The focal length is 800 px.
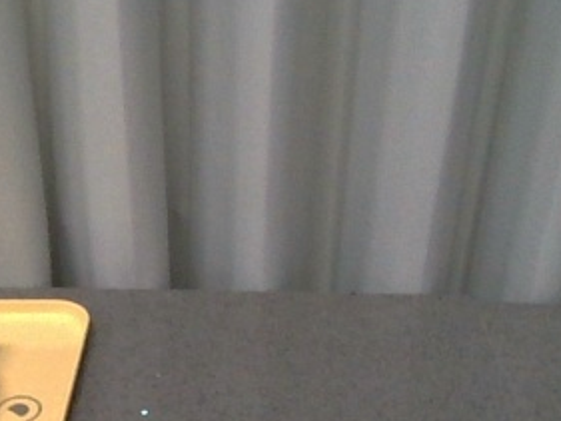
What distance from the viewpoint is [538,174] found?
71.8 cm

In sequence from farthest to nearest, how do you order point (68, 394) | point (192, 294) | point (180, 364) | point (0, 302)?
point (192, 294) → point (0, 302) → point (180, 364) → point (68, 394)

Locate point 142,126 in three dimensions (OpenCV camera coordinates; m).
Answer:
(-0.116, -0.070, 0.672)

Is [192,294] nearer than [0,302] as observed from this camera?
No

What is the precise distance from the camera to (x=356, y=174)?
0.723 metres

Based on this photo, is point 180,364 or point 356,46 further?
point 356,46

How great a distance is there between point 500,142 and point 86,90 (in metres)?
0.358

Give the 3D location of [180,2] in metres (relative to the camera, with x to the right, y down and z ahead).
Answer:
(-0.082, -0.167, 0.664)

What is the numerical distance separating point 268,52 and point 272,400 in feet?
0.905

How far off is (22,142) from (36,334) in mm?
165

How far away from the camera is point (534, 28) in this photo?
0.686m

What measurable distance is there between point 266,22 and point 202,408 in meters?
0.305

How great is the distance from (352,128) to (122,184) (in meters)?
0.204

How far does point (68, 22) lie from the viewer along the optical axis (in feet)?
2.105

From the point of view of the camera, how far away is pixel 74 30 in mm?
641

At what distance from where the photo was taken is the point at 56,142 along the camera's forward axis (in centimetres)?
68.7

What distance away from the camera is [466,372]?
2.045 ft

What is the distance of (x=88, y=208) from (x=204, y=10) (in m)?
0.196

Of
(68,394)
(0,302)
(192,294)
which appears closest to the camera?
(68,394)

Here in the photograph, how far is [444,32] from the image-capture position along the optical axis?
0.658 m

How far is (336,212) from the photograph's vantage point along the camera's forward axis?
0.743 meters

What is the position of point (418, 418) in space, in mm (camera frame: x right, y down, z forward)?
(97, 148, 564)

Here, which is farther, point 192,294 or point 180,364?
point 192,294
